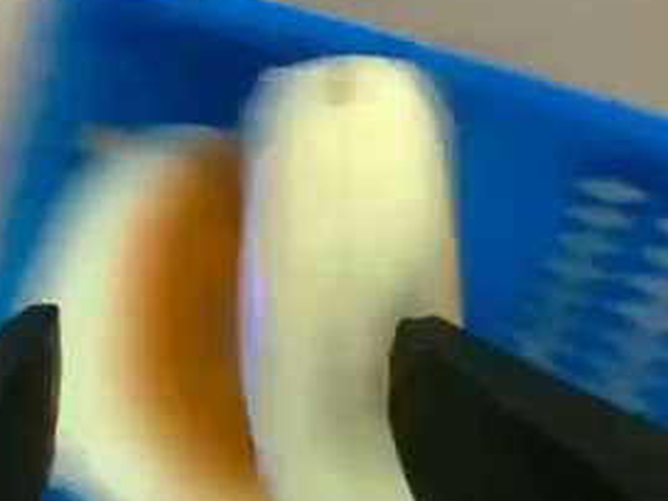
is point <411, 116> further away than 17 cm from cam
no
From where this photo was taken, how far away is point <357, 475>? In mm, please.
116
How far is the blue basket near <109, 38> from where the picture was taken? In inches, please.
6.9
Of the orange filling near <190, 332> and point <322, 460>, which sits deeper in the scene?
orange filling near <190, 332>
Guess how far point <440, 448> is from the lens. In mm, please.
95
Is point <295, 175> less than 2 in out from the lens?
no
